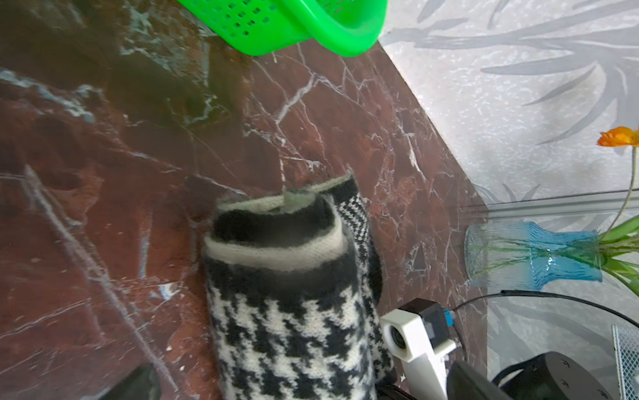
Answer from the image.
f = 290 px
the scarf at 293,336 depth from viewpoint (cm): 15.2
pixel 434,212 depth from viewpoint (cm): 51.2
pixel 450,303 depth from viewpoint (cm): 52.7
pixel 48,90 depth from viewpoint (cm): 13.9
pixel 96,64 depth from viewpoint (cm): 15.7
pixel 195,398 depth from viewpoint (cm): 17.5
